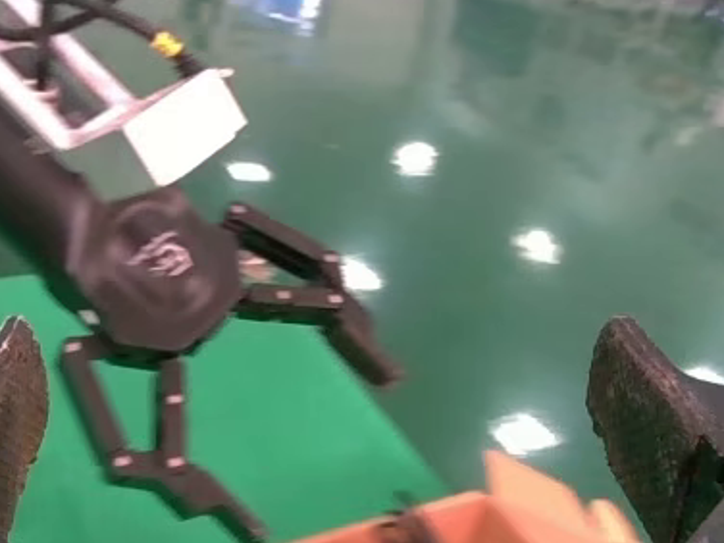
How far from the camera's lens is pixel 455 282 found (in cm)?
229.5

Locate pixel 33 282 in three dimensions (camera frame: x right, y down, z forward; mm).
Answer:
(-317, 10, 777)

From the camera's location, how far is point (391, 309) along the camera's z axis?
2.093 m

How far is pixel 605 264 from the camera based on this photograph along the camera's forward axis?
2570 mm

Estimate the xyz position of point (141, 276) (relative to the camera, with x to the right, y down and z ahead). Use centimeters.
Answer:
(-9.0, 0.2, 33.3)

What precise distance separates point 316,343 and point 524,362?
1290 mm

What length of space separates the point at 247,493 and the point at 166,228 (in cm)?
31.7

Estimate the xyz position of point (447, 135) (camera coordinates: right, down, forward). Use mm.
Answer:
(314, -520, 3295)

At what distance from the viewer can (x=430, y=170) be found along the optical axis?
2.968 m

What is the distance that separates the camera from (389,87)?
143.69 inches

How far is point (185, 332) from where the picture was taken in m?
0.340

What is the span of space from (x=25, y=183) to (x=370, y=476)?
1.331 feet

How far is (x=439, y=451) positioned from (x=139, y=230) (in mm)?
1403

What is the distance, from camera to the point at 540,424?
71.45 inches

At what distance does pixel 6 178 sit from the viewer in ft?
1.064

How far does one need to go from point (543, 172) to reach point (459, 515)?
2.718m

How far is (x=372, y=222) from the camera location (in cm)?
253.9
